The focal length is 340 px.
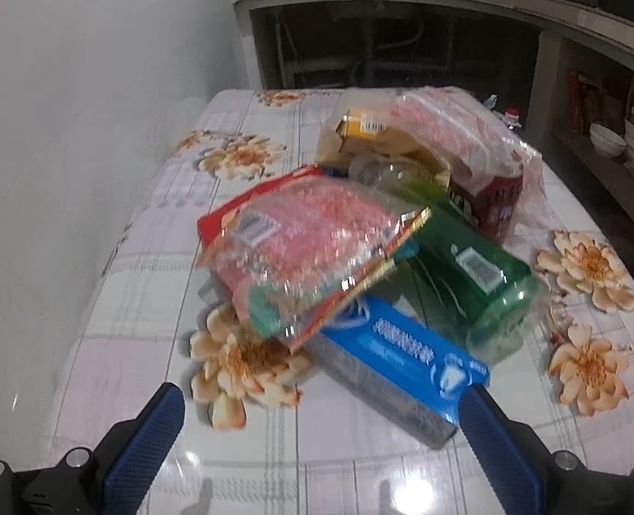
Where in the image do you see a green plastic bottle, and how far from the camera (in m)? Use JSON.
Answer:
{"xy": [472, 277], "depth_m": 0.195}

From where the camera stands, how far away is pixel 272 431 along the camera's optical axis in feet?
0.638

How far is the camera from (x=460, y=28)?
1.087 meters

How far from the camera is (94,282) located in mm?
320

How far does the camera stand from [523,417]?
0.592 feet

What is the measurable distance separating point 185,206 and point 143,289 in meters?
0.125

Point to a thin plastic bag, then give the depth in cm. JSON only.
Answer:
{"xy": [456, 139], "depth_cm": 21.8}

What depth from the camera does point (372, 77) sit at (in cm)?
132.7

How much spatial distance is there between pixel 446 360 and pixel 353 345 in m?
0.058

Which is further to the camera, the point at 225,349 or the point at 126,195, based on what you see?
the point at 126,195

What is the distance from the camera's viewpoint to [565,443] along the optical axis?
16.0 centimetres

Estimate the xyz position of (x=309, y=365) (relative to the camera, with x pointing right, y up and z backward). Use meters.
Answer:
(-0.005, -0.075, -0.228)

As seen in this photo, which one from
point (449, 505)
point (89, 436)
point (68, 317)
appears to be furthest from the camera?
point (68, 317)

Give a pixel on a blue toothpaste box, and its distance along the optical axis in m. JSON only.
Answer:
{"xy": [401, 355], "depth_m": 0.191}

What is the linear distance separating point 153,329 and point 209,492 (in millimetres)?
142

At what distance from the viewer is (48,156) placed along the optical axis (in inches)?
9.69

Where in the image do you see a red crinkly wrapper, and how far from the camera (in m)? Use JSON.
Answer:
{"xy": [301, 244], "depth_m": 0.226}

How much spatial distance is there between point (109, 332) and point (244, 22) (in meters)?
1.091

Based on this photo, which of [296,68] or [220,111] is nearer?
[220,111]

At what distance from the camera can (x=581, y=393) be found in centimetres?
18.3

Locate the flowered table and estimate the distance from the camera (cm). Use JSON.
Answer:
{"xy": [262, 465], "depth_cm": 17.8}

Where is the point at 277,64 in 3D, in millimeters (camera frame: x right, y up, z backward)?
(-180, 891, -1379)
